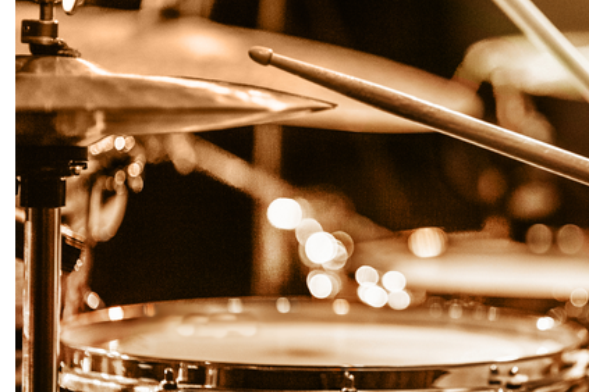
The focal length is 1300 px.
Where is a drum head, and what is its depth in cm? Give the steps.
Pixel: (304, 348)
Endpoints: (66, 352), (584, 339)
Size in pixels = √((584 − 66)² + (352 − 339)²) = 518 px
Real size ≈ 36.8 cm
Distance = focal length × real size ÷ size in pixels = 1300 × 36.8 ÷ 518 = 92.4 cm
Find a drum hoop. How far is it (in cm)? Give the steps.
Pixel: (311, 377)
Endpoints: (64, 369), (582, 373)
Size in pixels = √((582 − 64)² + (373 − 369)²) = 518 px
Real size ≈ 32.1 cm
Distance = focal length × real size ÷ size in pixels = 1300 × 32.1 ÷ 518 = 80.6 cm
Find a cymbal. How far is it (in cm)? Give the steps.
Pixel: (233, 64)
Endpoints: (16, 18), (479, 110)
Size in pixels = √((479 − 16)² + (110 − 18)²) = 472 px
Real size ≈ 35.1 cm
Distance = focal length × real size ÷ size in pixels = 1300 × 35.1 ÷ 472 = 96.7 cm
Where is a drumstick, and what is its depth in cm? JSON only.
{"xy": [499, 139], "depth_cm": 85.6}
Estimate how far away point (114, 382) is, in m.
0.81
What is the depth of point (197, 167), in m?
0.98
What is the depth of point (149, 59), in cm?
94.2
